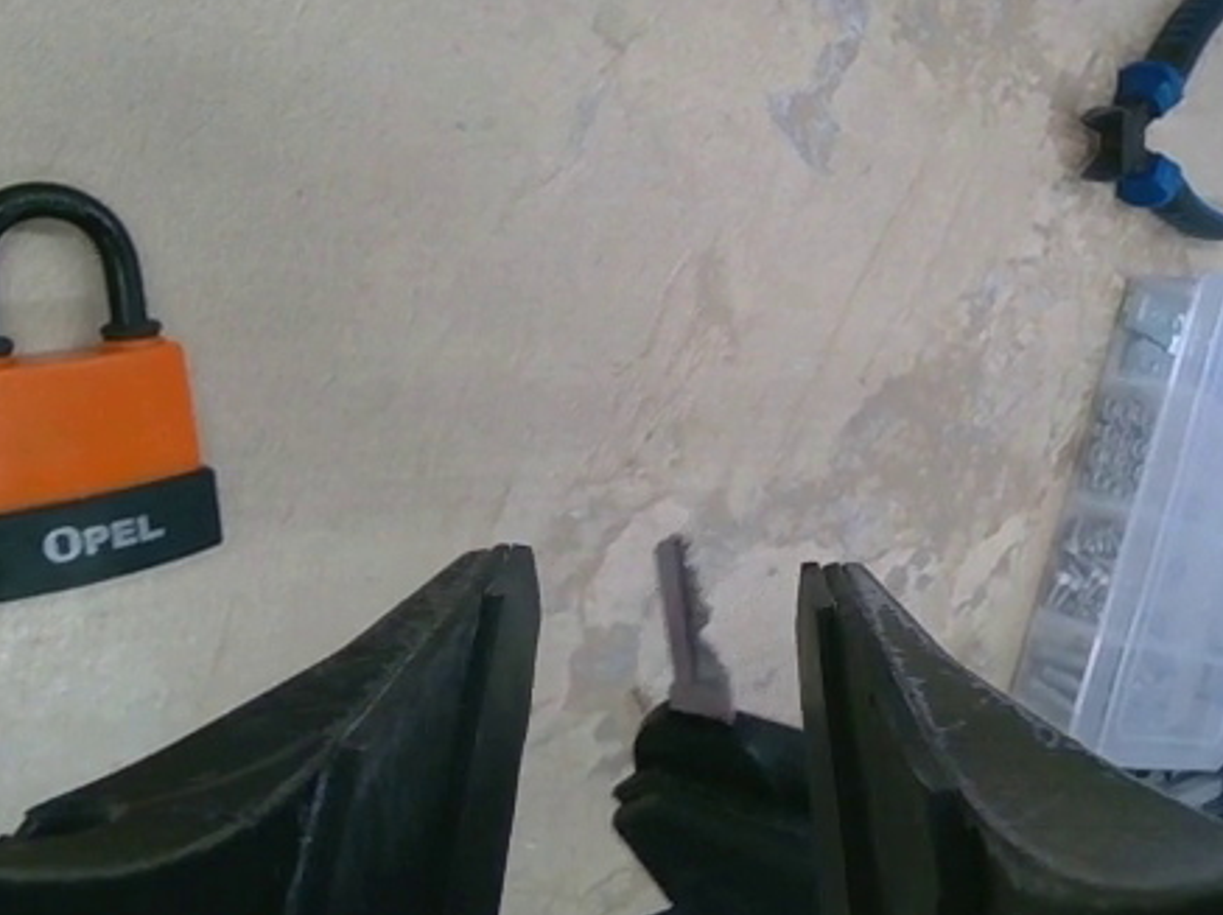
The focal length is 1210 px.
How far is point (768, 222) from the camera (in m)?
0.355
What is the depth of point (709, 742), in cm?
16.5
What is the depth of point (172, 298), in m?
0.242
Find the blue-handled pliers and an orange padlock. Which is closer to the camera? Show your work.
Blue-handled pliers: pixel (1143, 172), depth: about 47.0 cm
Orange padlock: pixel (79, 485), depth: about 21.6 cm
Comparison: 21.6 < 47.0
Closer to the camera: orange padlock
